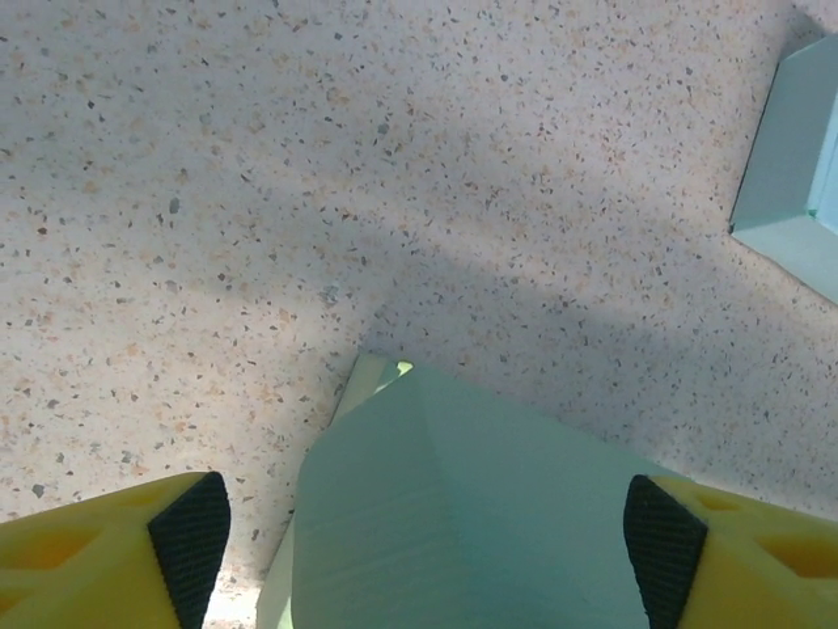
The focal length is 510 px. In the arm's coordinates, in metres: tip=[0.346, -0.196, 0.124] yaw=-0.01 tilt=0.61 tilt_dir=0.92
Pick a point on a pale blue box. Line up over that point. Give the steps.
Pale blue box: pixel (783, 216)
Spot straight below the gripper: (315, 402)
Error right in the picture ≈ 0.218 m
Error up in the picture ≈ 0.083 m
Picture right, in the arm's axes = (cos(yaw), sin(yaw)) = (cos(-0.01), sin(-0.01)) = (1.000, -0.010)
Picture up, in the arm's axes = (-sin(yaw), cos(yaw)) = (0.010, 1.000)
Move = error right × picture right + error up × picture up = 0.218 × (1.000, -0.010) + 0.083 × (0.010, 1.000) = (0.219, 0.081) m
New position = tip + move = (0.346, -0.196) + (0.219, 0.081) = (0.565, -0.115) m
Length of the move = √(0.219² + 0.081²) = 0.233 m
Lined up before moving (within 0.02 m)? 0.233 ≥ 0.02, so no
